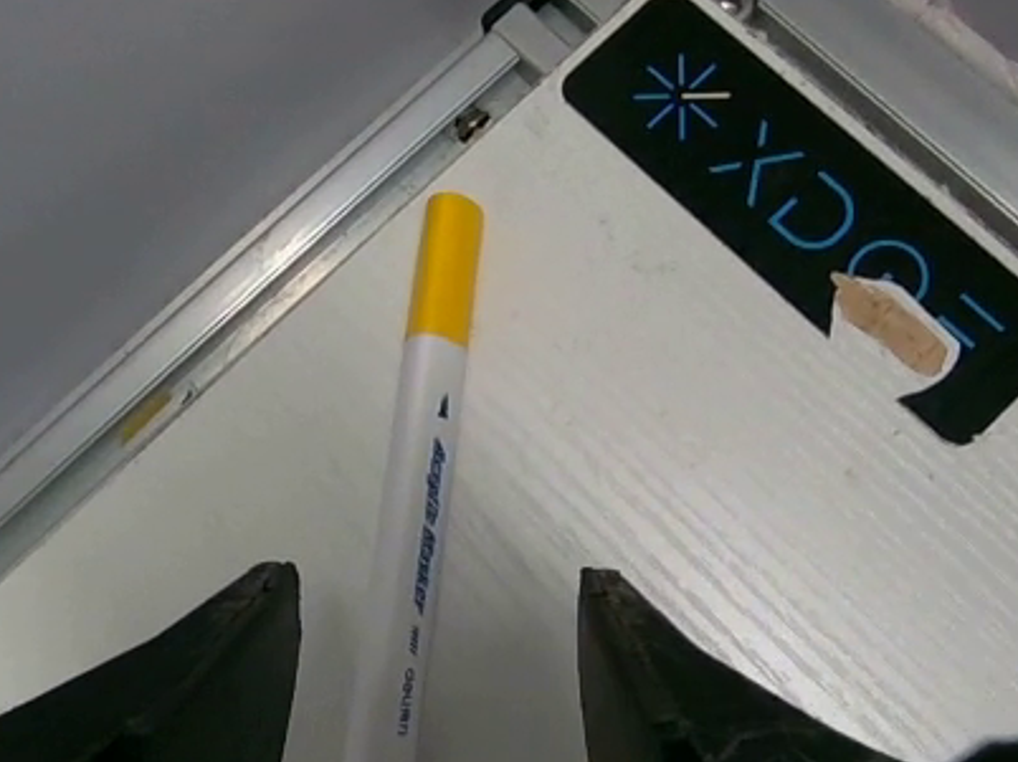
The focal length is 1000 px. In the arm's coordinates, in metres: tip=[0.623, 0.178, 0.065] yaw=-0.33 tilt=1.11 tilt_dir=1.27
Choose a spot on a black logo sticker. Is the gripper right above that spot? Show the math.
Black logo sticker: at (682, 99)
Going straight down, the gripper lands at: (456, 616)
Offset right in the image ≈ 0.047 m
Offset up in the image ≈ 0.108 m
Image right, in the arm's axes = (cos(yaw), sin(yaw)) = (cos(-0.33), sin(-0.33)) = (0.946, -0.324)
Image up, in the arm's axes = (-sin(yaw), cos(yaw)) = (0.324, 0.946)
Move = offset right × image right + offset up × image up = 0.047 × (0.946, -0.324) + 0.108 × (0.324, 0.946) = (0.079, 0.087) m
Goal = tip + move = (0.623, 0.178) + (0.079, 0.087) = (0.702, 0.265) m
Length of the move = √(0.079² + 0.087²) = 0.118 m
Lined up (within 0.02 m)? 0.118 ≥ 0.02, so no
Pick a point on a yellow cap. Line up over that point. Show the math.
Yellow cap: at (452, 239)
Going straight down, the gripper lands at: (456, 616)
Offset right in the image ≈ -0.001 m
Offset up in the image ≈ 0.075 m
Image right, in the arm's axes = (cos(yaw), sin(yaw)) = (cos(-0.33), sin(-0.33)) = (0.946, -0.324)
Image up, in the arm's axes = (-sin(yaw), cos(yaw)) = (0.324, 0.946)
Move = offset right × image right + offset up × image up = -0.001 × (0.946, -0.324) + 0.075 × (0.324, 0.946) = (0.023, 0.071) m
Goal = tip + move = (0.623, 0.178) + (0.023, 0.071) = (0.646, 0.249) m
Length of the move = √(0.023² + 0.071²) = 0.075 m
Lined up to begin with (within 0.02 m)? 0.075 ≥ 0.02, so no
